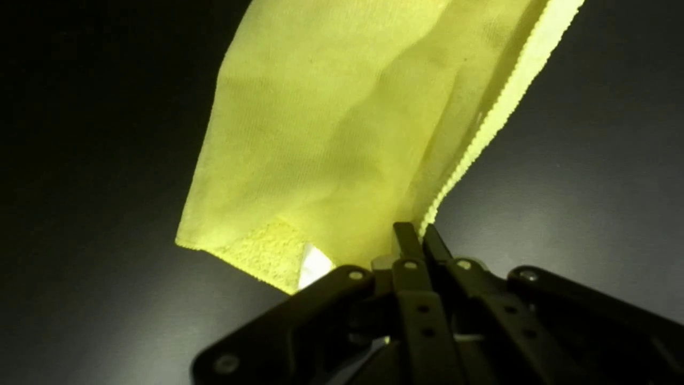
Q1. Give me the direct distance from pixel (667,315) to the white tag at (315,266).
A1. about 24.1 cm

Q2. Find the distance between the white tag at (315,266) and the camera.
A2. about 25.1 cm

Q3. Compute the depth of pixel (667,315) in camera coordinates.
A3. about 26.6 cm

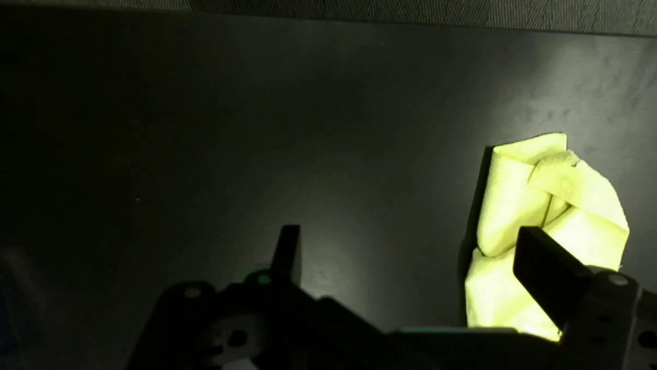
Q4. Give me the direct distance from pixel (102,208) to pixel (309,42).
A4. about 34.0 cm

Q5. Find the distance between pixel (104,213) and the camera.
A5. about 52.7 cm

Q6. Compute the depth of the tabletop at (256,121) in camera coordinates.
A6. about 47.6 cm

